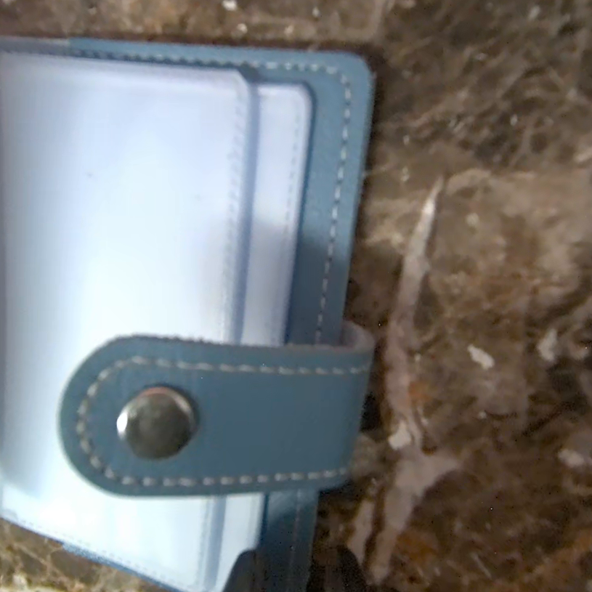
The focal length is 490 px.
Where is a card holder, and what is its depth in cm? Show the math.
Pixel: (109, 193)
Endpoints: (15, 520), (47, 40)
Apparent span = sqrt((47 - 15)**2 + (520 - 40)**2) = 481 px
True span ~ 9.7 cm
Depth = focal length * true span / apparent span = 490 * 9.7 / 481 = 9.9 cm
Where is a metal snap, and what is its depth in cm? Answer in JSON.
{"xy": [157, 420], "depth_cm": 6.4}
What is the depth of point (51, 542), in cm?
12.3
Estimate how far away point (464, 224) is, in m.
0.080
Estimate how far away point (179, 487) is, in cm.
6.7
